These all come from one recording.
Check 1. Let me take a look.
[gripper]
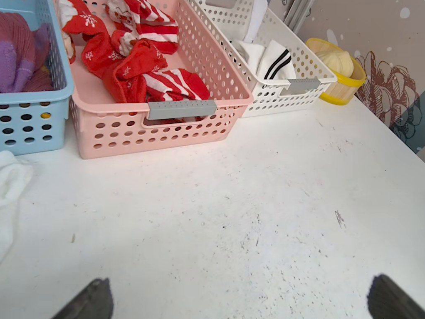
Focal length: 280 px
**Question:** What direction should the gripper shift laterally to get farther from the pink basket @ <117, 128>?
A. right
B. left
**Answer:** A.

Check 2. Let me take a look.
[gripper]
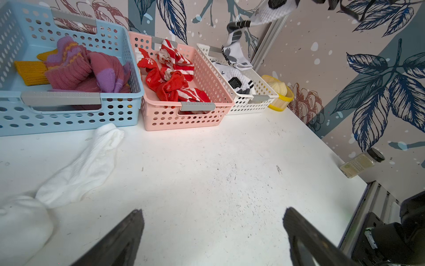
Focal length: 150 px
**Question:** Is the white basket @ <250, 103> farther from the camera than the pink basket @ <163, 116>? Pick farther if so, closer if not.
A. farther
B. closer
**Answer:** A.

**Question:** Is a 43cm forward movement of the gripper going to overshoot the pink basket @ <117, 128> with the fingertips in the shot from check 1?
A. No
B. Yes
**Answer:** B.

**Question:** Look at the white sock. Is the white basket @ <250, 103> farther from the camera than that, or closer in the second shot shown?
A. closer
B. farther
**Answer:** B.

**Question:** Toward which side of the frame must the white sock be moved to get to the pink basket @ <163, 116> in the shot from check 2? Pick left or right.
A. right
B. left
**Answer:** A.

